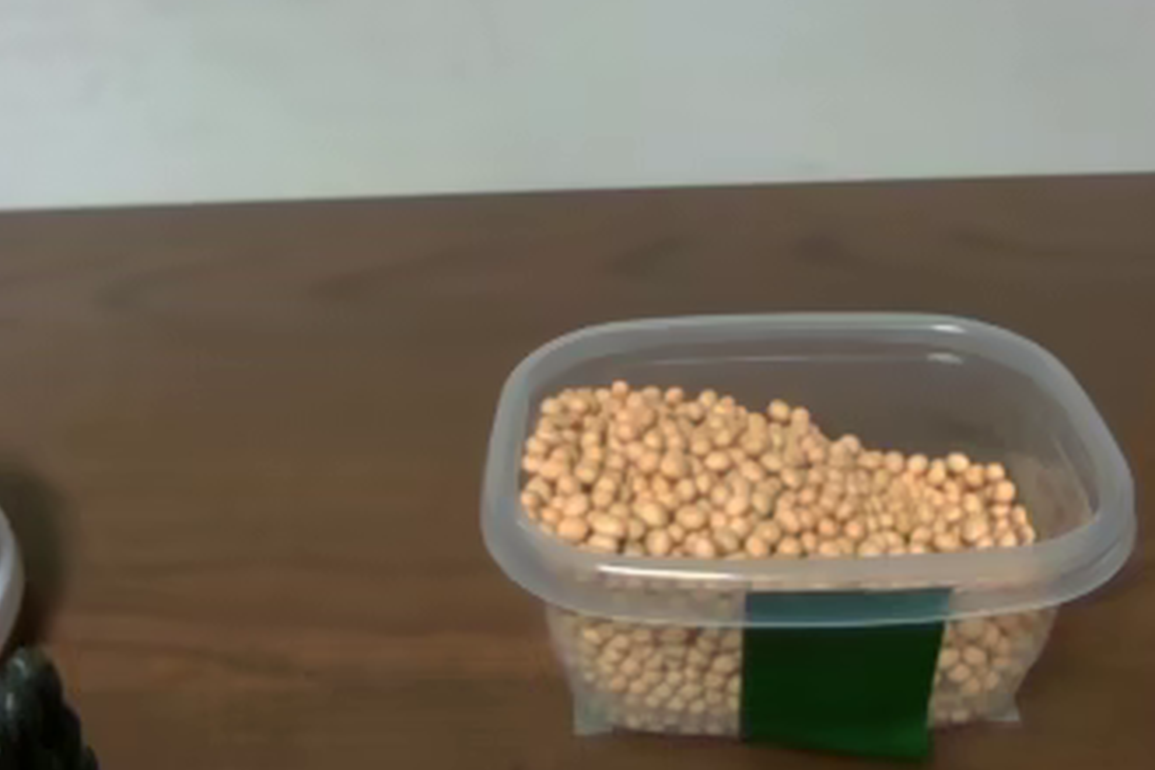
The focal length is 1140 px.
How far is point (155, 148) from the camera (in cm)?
59.1
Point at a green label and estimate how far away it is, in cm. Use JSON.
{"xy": [838, 680], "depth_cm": 26.8}
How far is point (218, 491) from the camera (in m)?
0.40
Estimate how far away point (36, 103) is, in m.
0.58
